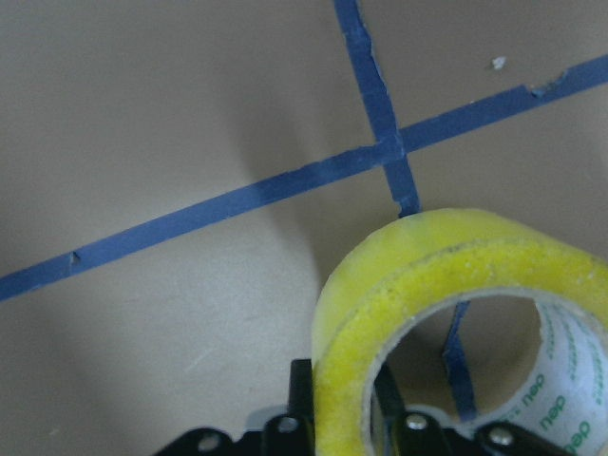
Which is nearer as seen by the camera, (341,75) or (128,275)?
(341,75)

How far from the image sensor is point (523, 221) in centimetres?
17.9

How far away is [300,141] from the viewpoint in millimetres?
171

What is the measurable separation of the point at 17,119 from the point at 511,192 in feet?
0.64

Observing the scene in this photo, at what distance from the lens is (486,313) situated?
0.19 meters

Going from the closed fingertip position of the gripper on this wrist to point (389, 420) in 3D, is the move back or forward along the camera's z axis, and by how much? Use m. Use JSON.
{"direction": "back", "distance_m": 0.040}

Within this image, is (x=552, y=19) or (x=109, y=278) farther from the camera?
(x=109, y=278)

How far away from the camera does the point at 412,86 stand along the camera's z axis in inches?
6.51

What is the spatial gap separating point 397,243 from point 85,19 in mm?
138

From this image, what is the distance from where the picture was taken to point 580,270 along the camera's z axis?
125mm

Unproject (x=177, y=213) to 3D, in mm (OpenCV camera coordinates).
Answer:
(-54, -5, 179)

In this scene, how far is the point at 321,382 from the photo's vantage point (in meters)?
0.14

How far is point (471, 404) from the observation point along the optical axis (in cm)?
20.2

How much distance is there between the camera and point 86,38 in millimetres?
161

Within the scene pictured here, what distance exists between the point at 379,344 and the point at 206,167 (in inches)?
3.74

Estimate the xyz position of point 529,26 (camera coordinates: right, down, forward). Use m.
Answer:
(0.080, -0.073, 0.160)

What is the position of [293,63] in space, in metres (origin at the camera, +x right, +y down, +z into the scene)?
(-0.006, -0.060, 0.163)

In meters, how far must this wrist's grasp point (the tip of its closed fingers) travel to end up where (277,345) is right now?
0.04

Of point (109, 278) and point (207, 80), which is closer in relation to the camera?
point (207, 80)

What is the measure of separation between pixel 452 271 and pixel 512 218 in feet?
0.23

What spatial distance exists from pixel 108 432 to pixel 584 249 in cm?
23.0

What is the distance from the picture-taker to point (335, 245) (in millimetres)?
182

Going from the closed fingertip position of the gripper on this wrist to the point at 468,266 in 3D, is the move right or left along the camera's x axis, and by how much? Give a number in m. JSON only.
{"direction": "right", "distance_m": 0.034}

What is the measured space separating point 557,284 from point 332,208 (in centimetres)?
8.5

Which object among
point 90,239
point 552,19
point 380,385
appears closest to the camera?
point 380,385

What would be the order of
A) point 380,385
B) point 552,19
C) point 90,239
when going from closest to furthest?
point 380,385 → point 552,19 → point 90,239

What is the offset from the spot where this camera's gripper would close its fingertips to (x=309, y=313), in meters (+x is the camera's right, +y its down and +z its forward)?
(-0.011, -0.021, 0.031)
